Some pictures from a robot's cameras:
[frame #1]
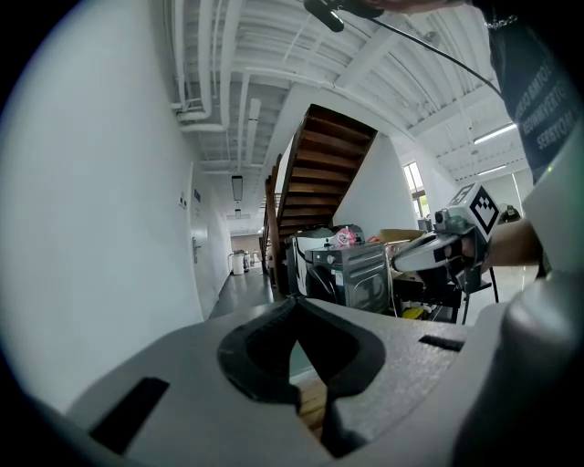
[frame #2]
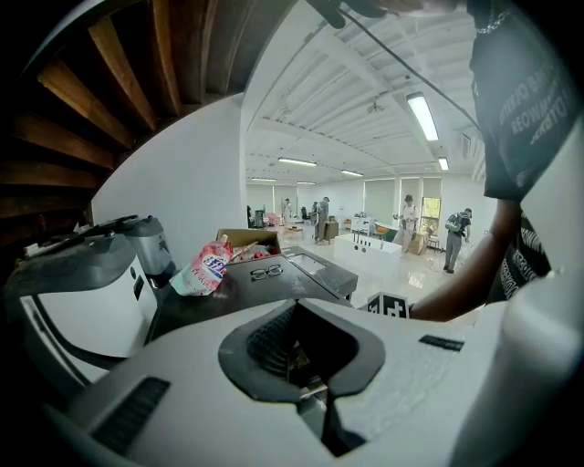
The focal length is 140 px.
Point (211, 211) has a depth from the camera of 1.37 m.
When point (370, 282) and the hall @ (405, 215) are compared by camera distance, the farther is the hall @ (405, 215).
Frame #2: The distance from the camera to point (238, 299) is 0.42 m.
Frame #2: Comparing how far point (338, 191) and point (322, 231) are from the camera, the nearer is point (322, 231).
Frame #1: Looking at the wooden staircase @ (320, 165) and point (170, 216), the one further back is the wooden staircase @ (320, 165).
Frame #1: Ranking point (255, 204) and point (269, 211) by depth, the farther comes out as point (255, 204).
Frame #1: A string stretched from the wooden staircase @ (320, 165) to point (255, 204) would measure 2.72 m.
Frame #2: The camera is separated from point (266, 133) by 2.52 m.
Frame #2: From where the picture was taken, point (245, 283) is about 0.52 m away.
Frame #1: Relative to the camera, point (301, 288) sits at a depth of 1.80 m.
